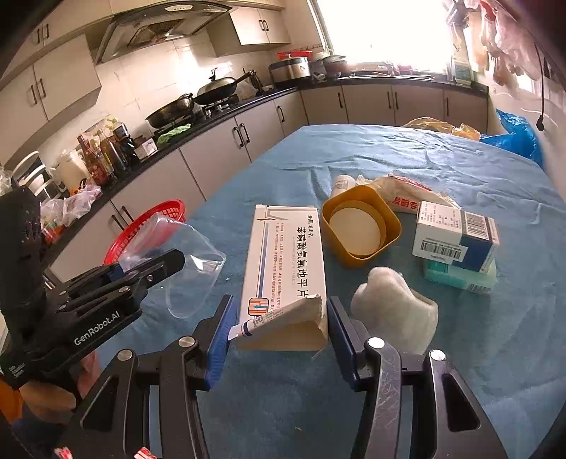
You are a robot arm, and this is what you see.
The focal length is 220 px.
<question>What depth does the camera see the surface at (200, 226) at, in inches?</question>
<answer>12.2 inches</answer>
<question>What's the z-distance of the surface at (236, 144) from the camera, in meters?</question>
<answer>1.117 meters</answer>
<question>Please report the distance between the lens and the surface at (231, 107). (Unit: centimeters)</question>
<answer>114.3 centimeters</answer>
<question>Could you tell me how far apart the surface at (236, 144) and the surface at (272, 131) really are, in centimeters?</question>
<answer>34.3 centimeters</answer>
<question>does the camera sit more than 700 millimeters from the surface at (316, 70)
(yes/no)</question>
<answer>yes</answer>
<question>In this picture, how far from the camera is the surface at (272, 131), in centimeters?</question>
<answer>131.8 centimeters</answer>
